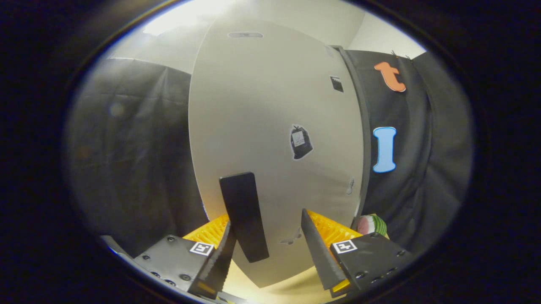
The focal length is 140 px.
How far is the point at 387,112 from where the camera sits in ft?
1.960

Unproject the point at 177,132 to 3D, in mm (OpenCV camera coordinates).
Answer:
(-616, -181, 716)

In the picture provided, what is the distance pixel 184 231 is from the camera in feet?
2.226

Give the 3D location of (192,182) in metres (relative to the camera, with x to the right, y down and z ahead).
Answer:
(-0.548, 0.194, 0.806)

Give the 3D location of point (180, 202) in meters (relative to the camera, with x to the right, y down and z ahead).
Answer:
(-0.611, 0.336, 0.708)

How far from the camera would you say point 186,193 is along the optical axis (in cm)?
75.7

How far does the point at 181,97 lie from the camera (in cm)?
70.6

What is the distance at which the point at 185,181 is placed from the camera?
0.763 m

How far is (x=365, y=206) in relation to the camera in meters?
0.776

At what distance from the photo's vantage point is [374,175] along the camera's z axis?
2.364 ft

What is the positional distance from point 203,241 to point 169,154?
0.841 m

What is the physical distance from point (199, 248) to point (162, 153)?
84.8 centimetres

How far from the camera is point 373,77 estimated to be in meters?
0.571

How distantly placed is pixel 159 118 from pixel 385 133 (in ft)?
4.523

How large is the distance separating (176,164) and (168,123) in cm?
30.4

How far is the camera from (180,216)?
688 millimetres
